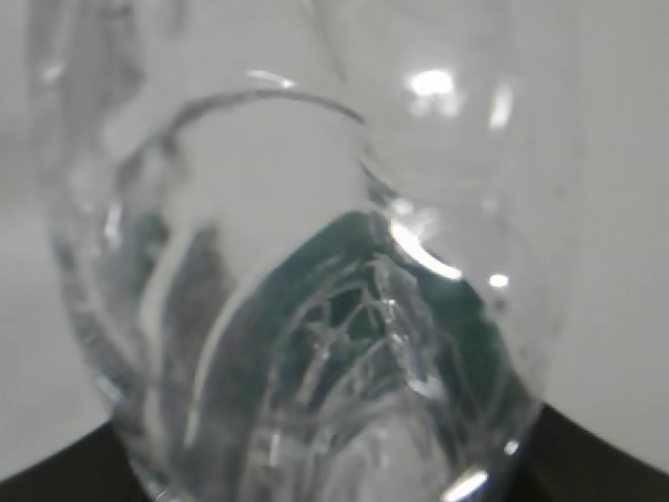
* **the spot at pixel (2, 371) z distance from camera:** 22.3 cm
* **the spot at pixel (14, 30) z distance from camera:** 24.9 cm
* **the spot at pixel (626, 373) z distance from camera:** 34.8 cm
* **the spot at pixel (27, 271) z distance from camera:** 23.9 cm
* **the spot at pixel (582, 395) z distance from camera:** 34.9 cm
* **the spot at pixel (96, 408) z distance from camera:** 26.0 cm
